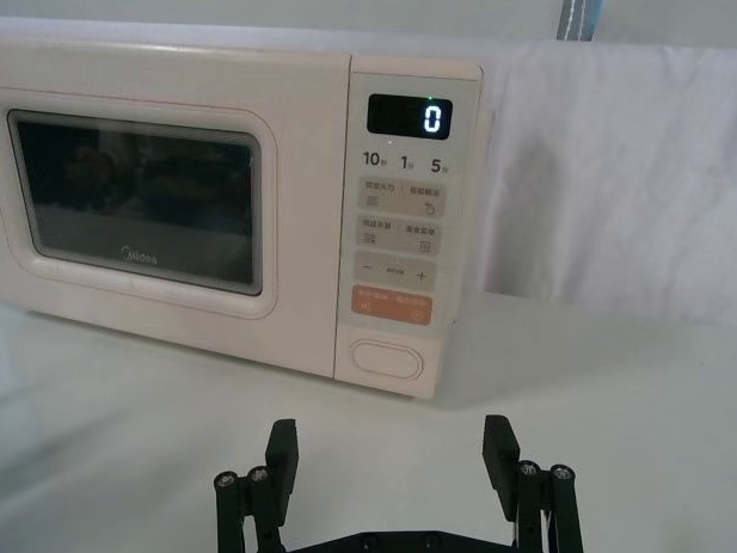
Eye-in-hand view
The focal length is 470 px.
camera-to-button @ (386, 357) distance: 35.8 cm.
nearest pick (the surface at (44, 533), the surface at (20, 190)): The surface at (44, 533).
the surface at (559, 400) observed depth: 39.8 cm.
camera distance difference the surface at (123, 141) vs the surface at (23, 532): 10.1 cm.
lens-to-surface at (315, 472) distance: 30.5 cm.
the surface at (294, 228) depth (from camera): 34.1 cm.
